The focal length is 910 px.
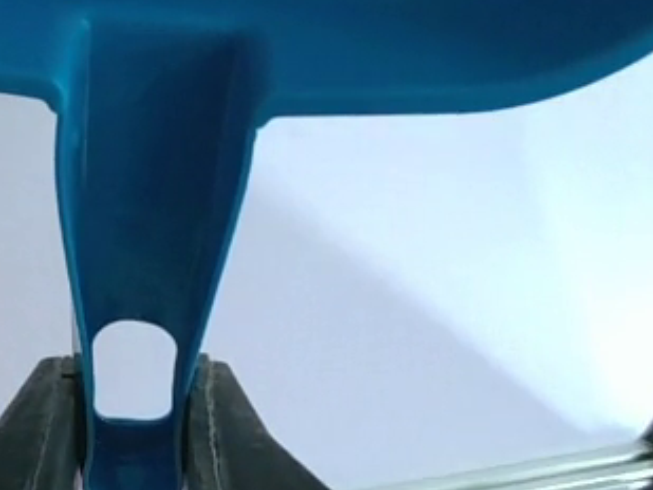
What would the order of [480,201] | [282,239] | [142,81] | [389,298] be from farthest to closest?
[389,298] → [480,201] → [282,239] → [142,81]

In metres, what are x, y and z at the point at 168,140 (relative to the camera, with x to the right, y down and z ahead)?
(-0.022, -0.014, 0.122)

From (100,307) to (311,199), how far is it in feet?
1.32

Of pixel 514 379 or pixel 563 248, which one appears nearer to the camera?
pixel 563 248

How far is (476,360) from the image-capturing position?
704 mm

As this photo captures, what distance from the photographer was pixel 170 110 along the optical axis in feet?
0.40

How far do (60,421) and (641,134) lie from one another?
0.52 metres

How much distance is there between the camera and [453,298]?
2.090 feet

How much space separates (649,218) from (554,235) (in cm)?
6.7

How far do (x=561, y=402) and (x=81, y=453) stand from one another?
2.356 ft

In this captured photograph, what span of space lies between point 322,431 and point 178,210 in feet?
2.00

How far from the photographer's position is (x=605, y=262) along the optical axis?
66.4cm

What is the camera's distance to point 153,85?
121 mm

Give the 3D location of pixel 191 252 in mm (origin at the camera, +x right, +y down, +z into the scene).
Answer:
(-19, 1, 124)

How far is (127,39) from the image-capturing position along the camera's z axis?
12.0cm

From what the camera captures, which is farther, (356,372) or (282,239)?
(356,372)

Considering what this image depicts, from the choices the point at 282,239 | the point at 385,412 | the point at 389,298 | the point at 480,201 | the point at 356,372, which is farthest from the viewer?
the point at 385,412

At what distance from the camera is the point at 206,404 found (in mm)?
116

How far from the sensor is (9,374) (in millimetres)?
549

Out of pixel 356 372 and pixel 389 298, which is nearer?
pixel 389 298

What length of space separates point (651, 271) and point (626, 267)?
0.03m

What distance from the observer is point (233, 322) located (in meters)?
0.58

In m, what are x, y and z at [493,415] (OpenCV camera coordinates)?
(0.130, 0.138, 0.778)
